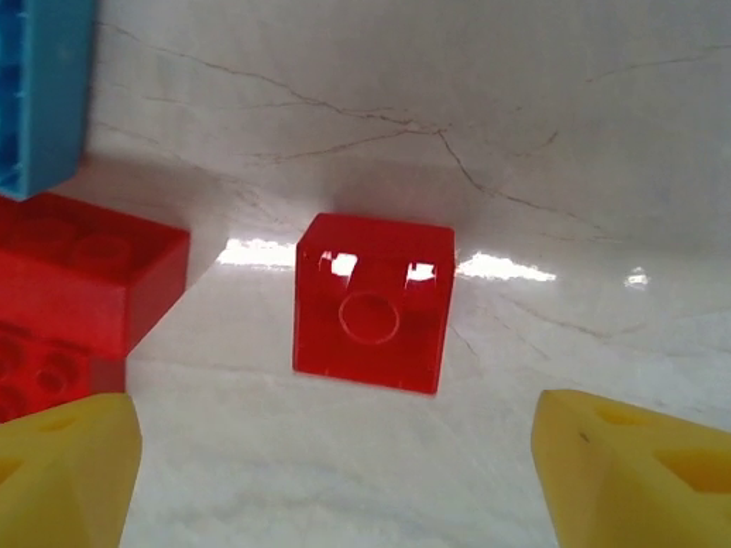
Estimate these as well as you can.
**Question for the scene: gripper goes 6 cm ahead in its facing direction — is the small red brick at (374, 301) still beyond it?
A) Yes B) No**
B

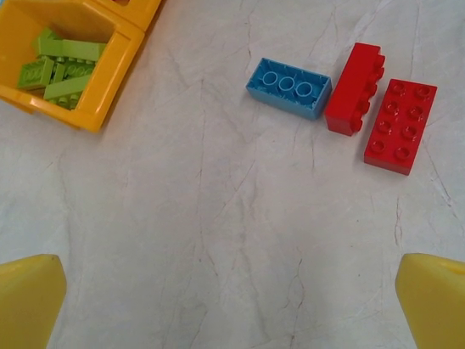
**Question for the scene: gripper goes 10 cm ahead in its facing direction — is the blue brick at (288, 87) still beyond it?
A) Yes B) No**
A

